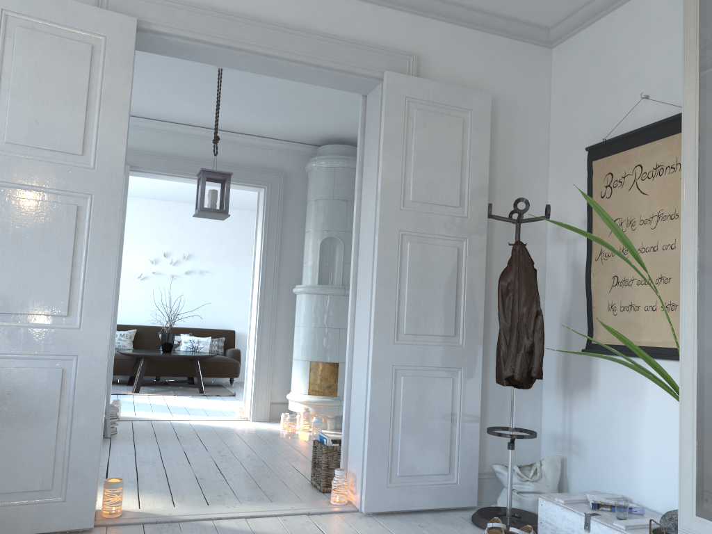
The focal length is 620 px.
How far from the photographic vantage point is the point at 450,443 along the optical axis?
3.33 meters

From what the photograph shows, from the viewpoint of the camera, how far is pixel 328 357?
18.8 ft

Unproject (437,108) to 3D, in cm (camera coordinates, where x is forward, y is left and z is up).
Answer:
(343, -46, 95)

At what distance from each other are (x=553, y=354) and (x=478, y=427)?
64cm

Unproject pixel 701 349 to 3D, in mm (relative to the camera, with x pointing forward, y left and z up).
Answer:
(4386, -2461, -506)

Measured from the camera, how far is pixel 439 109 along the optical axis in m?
3.44

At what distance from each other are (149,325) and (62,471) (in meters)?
7.14

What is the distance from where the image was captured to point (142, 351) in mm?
8307

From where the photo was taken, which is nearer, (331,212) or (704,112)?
(704,112)

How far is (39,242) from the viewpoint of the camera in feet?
8.68

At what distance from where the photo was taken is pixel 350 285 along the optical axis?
11.8ft

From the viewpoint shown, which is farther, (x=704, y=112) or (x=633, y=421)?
(x=704, y=112)

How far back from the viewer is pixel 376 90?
3.47 metres

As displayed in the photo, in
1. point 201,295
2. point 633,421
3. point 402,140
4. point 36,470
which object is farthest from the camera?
point 201,295

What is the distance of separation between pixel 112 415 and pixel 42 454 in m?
2.46

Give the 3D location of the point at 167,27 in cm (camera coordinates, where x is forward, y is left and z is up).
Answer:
(298, 91, 121)

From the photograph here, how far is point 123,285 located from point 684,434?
8839 millimetres

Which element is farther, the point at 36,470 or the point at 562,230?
the point at 562,230

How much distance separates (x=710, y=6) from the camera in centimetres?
459

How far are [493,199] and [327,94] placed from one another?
1.97m

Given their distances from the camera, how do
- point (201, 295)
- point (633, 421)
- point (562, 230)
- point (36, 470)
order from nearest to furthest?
point (36, 470), point (633, 421), point (562, 230), point (201, 295)

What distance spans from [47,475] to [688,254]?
261 centimetres

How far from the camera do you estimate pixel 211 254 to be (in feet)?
32.6
